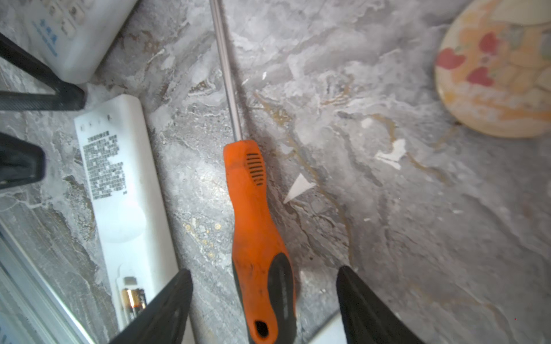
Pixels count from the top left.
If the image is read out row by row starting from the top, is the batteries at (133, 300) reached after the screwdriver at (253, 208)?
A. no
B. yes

B

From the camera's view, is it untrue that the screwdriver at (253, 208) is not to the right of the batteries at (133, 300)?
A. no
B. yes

B

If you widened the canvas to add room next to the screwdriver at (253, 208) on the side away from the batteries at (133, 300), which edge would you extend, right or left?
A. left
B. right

B

